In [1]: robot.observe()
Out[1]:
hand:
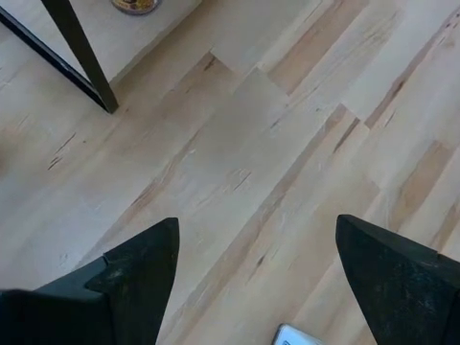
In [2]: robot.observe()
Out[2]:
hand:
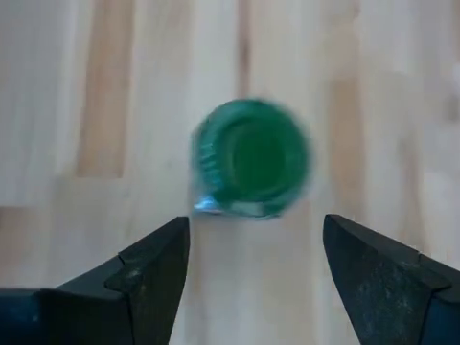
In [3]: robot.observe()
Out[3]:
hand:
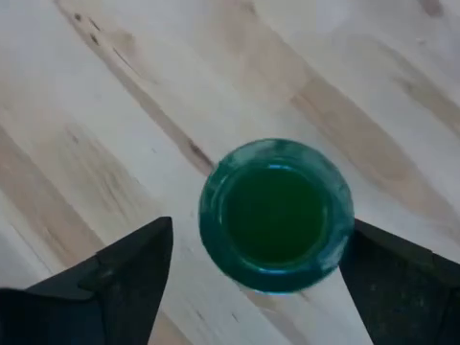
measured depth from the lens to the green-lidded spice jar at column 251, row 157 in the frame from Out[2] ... 4.2 in
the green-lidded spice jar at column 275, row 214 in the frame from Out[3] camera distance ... 3.2 in
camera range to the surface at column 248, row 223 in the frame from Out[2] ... 8.3 in
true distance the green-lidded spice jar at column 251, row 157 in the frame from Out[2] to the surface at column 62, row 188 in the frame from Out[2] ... 5.8 in
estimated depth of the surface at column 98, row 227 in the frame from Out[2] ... 7.8 in
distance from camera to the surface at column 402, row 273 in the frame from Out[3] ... 2.8 in
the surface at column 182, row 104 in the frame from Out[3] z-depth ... 8.1 in
